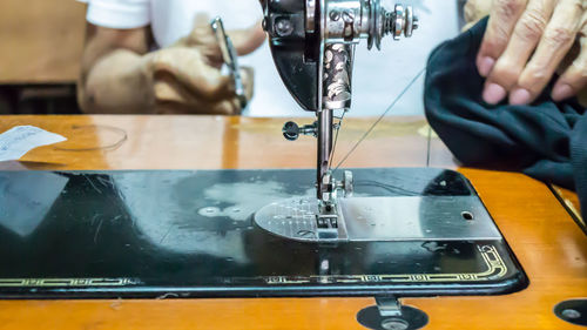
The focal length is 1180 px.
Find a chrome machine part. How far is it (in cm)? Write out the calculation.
Location: (379, 217)
Opposite edges: (255, 220), (494, 224)
Span in pixels = √((494 - 255)² + (224 - 220)²) = 239 px
Actual span ≈ 11.2 cm
Depth = focal length · actual span / span in pixels = 1180 · 11.2 / 239 = 55.3 cm
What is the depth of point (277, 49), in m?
0.53
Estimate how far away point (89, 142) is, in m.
0.66
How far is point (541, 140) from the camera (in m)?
0.60
